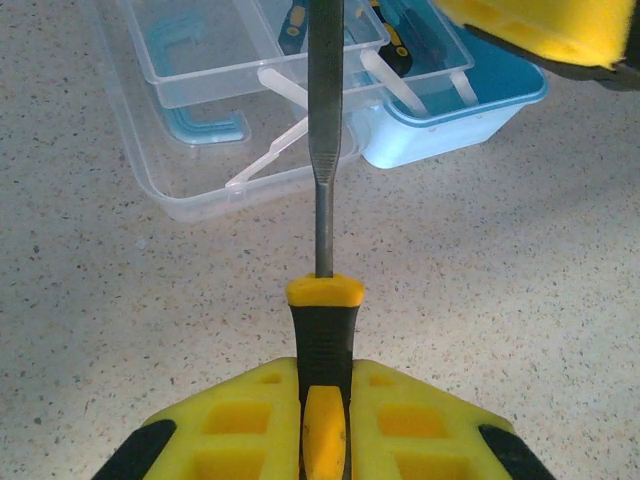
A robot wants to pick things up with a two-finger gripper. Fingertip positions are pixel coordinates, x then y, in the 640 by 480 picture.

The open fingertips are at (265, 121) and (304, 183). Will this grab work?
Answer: No

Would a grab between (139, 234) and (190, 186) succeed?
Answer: Yes

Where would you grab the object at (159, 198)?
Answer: [[143, 218], [170, 185]]

